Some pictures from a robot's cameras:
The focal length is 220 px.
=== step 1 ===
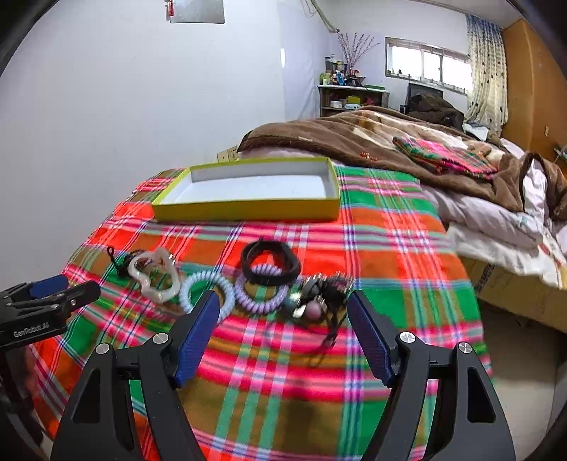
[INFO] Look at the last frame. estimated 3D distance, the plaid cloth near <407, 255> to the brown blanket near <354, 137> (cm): 55.2
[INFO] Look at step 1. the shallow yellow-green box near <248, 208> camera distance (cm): 27.8
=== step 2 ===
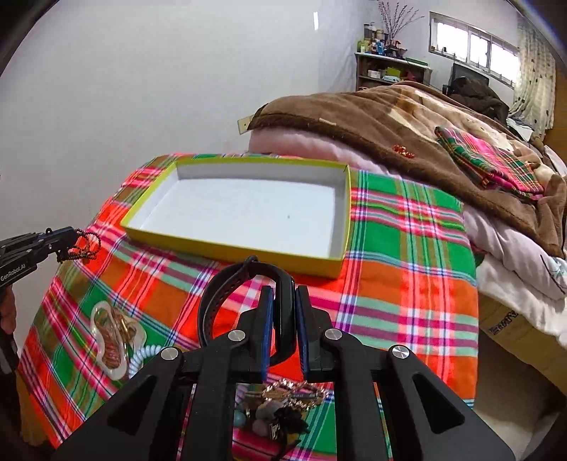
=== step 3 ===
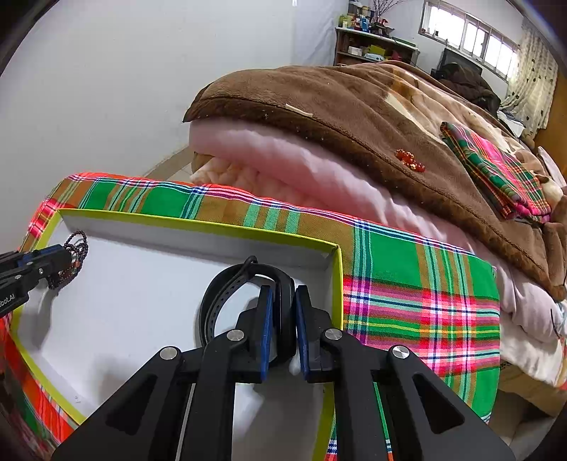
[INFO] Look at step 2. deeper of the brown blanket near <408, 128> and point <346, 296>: brown blanket near <408, 128>
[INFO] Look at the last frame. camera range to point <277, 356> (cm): 10.1
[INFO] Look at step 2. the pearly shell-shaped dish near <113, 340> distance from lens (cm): 15.7
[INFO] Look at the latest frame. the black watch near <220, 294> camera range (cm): 12.2
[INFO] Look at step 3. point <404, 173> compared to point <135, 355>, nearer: point <135, 355>
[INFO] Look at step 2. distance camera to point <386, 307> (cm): 17.1
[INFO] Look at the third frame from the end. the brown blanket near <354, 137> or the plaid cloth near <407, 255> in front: plaid cloth
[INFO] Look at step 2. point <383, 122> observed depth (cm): 46.2
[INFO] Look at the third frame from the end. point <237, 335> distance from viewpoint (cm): 16.6
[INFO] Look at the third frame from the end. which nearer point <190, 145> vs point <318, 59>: point <190, 145>
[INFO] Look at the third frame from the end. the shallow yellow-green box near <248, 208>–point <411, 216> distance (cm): 23.0
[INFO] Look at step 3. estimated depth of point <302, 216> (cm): 16.5
